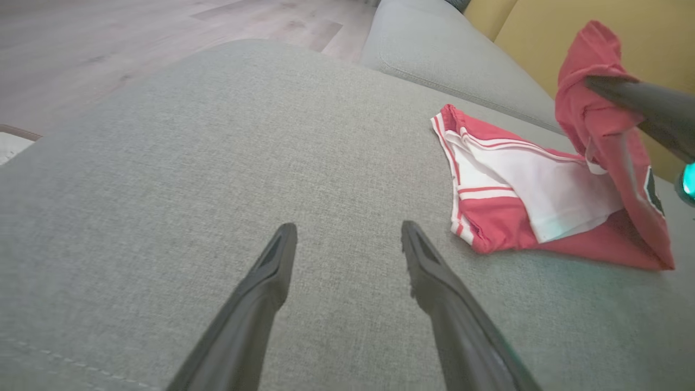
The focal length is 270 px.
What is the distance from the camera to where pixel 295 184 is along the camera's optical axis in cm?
19.6

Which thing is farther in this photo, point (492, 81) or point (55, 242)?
point (492, 81)

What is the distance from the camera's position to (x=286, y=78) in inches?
12.15

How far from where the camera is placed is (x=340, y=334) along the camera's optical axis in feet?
0.47

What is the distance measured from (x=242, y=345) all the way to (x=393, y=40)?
785 millimetres

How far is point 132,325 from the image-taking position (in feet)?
0.41

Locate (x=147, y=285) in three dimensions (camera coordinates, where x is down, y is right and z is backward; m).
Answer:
(0.041, -0.104, -0.136)

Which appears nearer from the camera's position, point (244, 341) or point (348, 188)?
point (244, 341)

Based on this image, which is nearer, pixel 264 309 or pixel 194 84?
pixel 264 309

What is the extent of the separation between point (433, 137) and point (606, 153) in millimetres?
145

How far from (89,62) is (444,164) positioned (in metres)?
1.25

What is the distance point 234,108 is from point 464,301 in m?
0.25

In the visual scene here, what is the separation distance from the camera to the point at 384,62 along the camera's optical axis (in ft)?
1.97

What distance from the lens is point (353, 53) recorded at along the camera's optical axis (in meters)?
1.66

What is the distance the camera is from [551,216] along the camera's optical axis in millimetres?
205

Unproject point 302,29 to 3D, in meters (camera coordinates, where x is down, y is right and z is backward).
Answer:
(-1.170, -0.293, -1.717)

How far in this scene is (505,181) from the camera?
22.4cm
